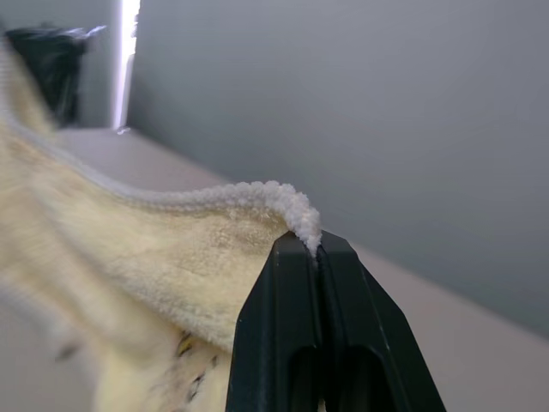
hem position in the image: column 295, row 211
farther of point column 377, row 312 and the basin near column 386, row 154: Not in the image.
